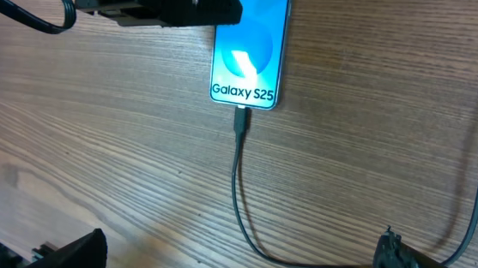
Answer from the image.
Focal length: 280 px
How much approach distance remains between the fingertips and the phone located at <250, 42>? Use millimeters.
192 millimeters

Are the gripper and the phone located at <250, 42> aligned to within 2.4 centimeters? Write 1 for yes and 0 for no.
0

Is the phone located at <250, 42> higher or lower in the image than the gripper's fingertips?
higher

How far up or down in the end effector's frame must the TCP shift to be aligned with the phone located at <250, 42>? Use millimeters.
52 millimeters up

